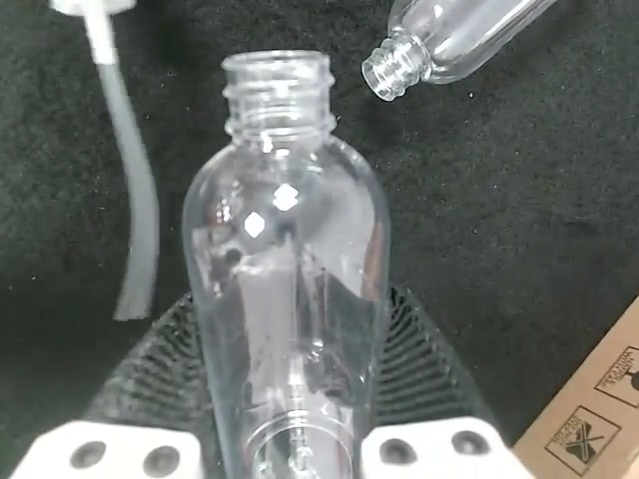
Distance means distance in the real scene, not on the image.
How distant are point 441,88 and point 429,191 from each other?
0.147 ft

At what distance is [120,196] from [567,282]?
195mm

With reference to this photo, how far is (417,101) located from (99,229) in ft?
0.474

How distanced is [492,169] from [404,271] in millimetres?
59

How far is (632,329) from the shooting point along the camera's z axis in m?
0.189

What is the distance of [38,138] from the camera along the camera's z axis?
185mm

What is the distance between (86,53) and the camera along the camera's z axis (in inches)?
7.34

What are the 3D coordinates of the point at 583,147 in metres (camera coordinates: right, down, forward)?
(0.119, -0.039, 0.201)

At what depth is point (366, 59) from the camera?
194mm

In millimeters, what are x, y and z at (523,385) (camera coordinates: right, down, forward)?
(91, 66, 198)

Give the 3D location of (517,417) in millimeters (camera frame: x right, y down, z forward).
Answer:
(89, 79, 197)

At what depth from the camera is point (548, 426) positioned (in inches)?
7.45

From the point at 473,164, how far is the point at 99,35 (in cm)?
16.6

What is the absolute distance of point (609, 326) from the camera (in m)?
0.201

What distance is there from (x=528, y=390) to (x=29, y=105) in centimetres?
24.2

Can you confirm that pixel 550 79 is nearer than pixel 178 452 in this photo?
No

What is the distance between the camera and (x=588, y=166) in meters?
0.201

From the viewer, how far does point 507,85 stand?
0.652ft

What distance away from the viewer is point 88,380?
18.6 centimetres

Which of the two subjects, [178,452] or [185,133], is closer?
[178,452]

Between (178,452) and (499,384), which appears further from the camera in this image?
(499,384)
